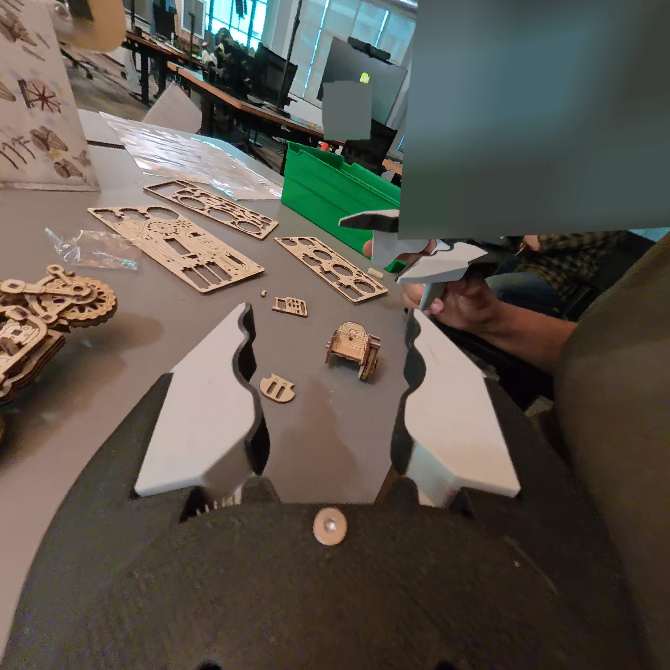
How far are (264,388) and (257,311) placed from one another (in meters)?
0.096

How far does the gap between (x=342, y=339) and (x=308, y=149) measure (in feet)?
1.509

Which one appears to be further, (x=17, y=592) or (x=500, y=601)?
(x=17, y=592)

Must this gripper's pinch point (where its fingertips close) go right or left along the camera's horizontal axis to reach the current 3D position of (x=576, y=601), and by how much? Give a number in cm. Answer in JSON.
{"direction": "right", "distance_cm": 3.9}

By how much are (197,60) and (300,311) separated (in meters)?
4.743

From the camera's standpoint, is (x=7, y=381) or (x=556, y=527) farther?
(x=7, y=381)

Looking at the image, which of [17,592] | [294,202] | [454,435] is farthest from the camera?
[294,202]

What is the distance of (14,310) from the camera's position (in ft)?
0.459

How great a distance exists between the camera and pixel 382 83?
4780 millimetres

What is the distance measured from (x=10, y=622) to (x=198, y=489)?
11.5 centimetres

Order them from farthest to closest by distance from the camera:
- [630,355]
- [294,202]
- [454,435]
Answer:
[294,202] → [630,355] → [454,435]

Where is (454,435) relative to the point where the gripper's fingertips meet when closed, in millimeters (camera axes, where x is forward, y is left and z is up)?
(-82, -30, -40)

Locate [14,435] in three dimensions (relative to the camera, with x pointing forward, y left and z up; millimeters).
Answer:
(136, 156, -49)

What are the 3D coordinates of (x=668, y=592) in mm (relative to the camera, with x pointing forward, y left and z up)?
(129, -153, -118)

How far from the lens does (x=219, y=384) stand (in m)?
0.086

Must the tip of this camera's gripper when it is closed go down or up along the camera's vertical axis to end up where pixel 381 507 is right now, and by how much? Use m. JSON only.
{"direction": "down", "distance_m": 0.047}

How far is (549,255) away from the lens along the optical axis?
65.33 inches

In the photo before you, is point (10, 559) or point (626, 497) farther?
point (626, 497)

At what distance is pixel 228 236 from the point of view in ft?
1.212

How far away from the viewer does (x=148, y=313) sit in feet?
0.733

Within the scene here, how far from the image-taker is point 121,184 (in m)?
0.364

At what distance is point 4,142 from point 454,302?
1.525 ft

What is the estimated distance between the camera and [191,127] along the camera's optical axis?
217.9 cm

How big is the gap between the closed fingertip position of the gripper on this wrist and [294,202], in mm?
463

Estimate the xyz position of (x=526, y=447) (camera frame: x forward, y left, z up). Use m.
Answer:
(0.068, -0.046, -0.027)

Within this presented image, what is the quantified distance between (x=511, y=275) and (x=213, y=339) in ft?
6.155

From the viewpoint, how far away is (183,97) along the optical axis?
2093 mm
